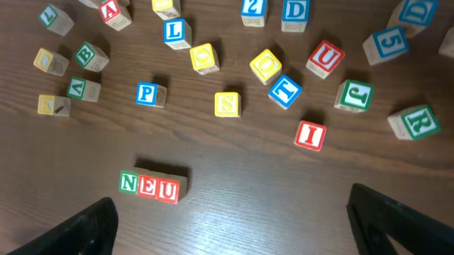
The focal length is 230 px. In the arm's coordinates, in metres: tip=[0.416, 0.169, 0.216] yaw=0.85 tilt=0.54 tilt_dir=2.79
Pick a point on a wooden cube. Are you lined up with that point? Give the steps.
Wooden cube: pixel (51, 62)
Spot straight below the gripper: (260, 164)
Gap right in the picture ≈ -0.320 m
Gap up in the picture ≈ 0.153 m
Picture right, in the arm's axes = (cos(yaw), sin(yaw)) = (cos(0.85), sin(0.85)) = (0.660, 0.751)
Picture up, in the arm's axes = (-sin(yaw), cos(yaw)) = (-0.751, 0.660)
Move = gap right × picture right + gap up × picture up = -0.320 × (0.660, 0.751) + 0.153 × (-0.751, 0.660) = (-0.326, -0.139) m
Goal = tip + move = (0.416, 0.169) + (-0.326, -0.139) = (0.090, 0.030) m
Distance to move = √((-0.326)² + (-0.139)²) = 0.354 m
Lined up (within 0.02 m)? 0.354 ≥ 0.02, so no
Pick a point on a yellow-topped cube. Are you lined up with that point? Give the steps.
Yellow-topped cube: pixel (265, 64)
Spot straight below the gripper: (260, 164)
Gap right in the picture ≈ 0.010 m
Gap up in the picture ≈ 0.126 m
Picture right, in the arm's axes = (cos(yaw), sin(yaw)) = (cos(0.85), sin(0.85)) = (0.660, 0.751)
Picture up, in the arm's axes = (-sin(yaw), cos(yaw)) = (-0.751, 0.660)
Move = gap right × picture right + gap up × picture up = 0.010 × (0.660, 0.751) + 0.126 × (-0.751, 0.660) = (-0.088, 0.091) m
Goal = tip + move = (0.416, 0.169) + (-0.088, 0.091) = (0.328, 0.260) m
Distance to move = √((-0.088)² + 0.091²) = 0.127 m
Lined up (within 0.02 m)? 0.127 ≥ 0.02, so no
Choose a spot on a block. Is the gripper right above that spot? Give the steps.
Block: pixel (325, 59)
Spot straight below the gripper: (260, 164)
Gap right in the picture ≈ 0.079 m
Gap up in the picture ≈ 0.127 m
Picture right, in the arm's axes = (cos(yaw), sin(yaw)) = (cos(0.85), sin(0.85)) = (0.660, 0.751)
Picture up, in the arm's axes = (-sin(yaw), cos(yaw)) = (-0.751, 0.660)
Move = gap right × picture right + gap up × picture up = 0.079 × (0.660, 0.751) + 0.127 × (-0.751, 0.660) = (-0.043, 0.143) m
Goal = tip + move = (0.416, 0.169) + (-0.043, 0.143) = (0.373, 0.312) m
Distance to move = √((-0.043)² + 0.143²) = 0.149 m
Lined up (within 0.02 m)? 0.149 ≥ 0.02, so no
